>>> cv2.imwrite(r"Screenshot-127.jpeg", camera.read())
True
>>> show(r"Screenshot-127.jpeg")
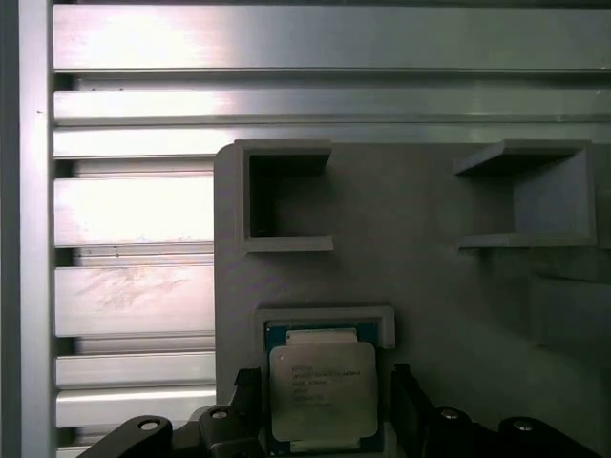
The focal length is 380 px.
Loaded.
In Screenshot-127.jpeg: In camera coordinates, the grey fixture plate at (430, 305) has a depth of seventeen centimetres.
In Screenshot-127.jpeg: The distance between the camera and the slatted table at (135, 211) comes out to seventeen centimetres.
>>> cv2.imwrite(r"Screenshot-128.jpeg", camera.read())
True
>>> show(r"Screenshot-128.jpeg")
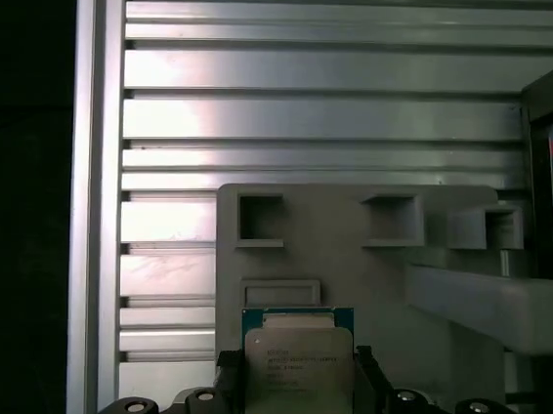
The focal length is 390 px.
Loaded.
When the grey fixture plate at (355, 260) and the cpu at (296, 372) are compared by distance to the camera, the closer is the cpu.
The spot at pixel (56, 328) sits one hundred seven centimetres from the camera.
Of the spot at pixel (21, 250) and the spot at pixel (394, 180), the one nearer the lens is the spot at pixel (394, 180).
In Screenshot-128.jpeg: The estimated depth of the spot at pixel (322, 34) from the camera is thirty-one centimetres.
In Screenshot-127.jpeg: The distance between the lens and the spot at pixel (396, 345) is seventeen centimetres.
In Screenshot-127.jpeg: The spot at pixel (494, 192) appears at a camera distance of seventeen centimetres.
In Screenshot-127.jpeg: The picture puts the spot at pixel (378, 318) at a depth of sixteen centimetres.
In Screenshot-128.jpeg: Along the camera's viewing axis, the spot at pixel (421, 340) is twenty-nine centimetres out.
